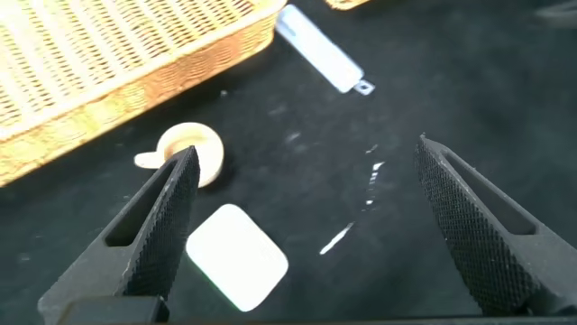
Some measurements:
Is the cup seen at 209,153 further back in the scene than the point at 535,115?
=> no
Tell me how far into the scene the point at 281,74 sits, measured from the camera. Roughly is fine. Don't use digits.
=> thirty-four centimetres
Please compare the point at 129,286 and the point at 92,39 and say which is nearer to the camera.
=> the point at 129,286
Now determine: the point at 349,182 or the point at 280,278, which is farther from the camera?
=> the point at 349,182
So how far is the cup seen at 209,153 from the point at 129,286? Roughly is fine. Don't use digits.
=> twenty-one centimetres
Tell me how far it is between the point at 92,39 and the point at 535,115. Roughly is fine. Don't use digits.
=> fifty-eight centimetres
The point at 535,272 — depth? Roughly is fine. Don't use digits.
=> seven centimetres
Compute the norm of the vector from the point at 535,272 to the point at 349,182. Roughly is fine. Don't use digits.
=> twenty-six centimetres
